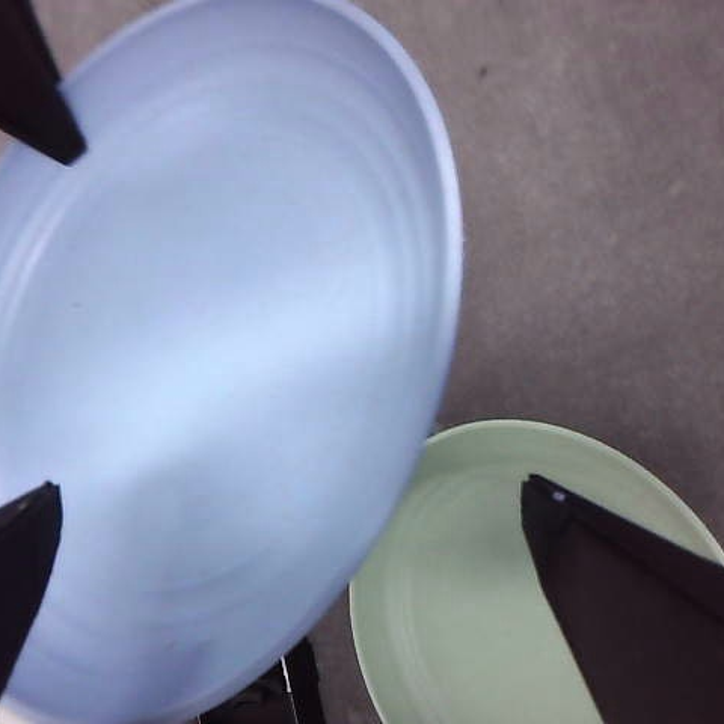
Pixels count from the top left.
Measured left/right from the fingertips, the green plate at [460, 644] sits 89 mm right.
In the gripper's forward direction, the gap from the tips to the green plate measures 176 mm.
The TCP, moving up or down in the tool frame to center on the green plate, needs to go 197 mm down.
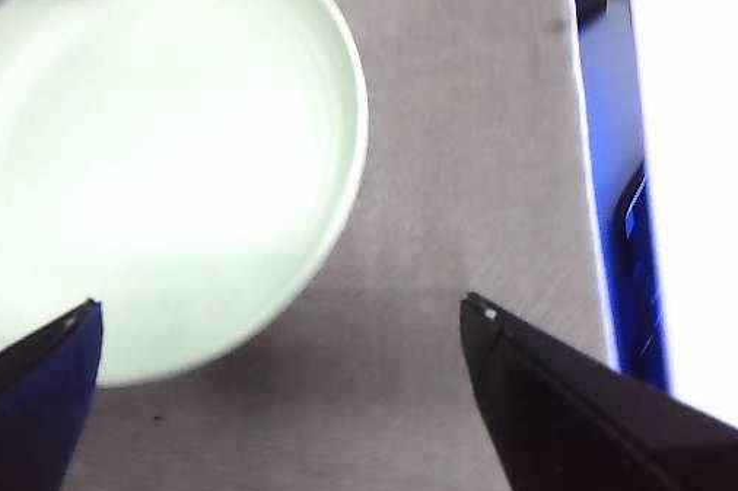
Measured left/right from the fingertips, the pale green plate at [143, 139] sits 61 mm left.
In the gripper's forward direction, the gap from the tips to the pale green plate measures 164 mm.
